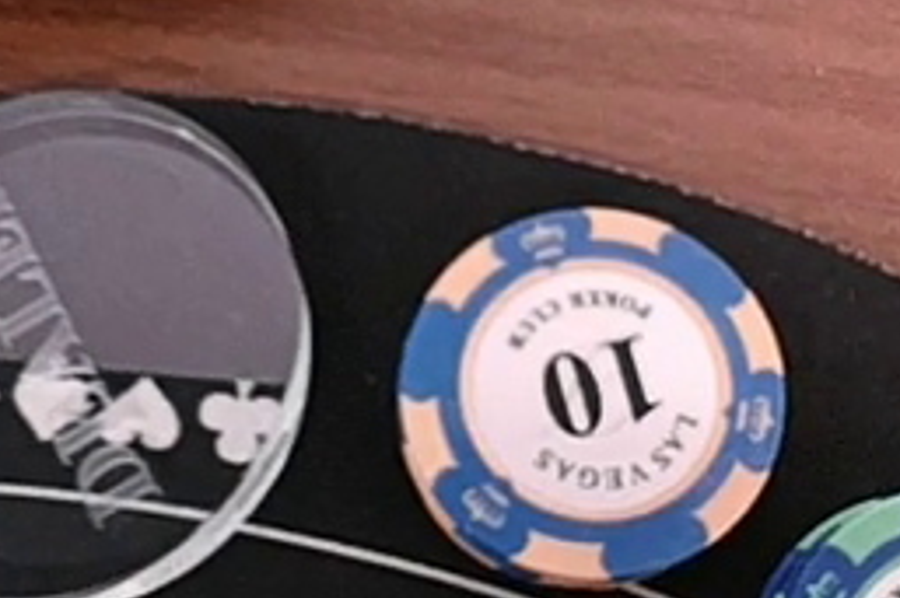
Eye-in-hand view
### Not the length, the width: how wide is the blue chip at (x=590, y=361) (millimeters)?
39 millimeters

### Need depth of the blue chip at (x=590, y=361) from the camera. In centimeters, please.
12.1 centimeters

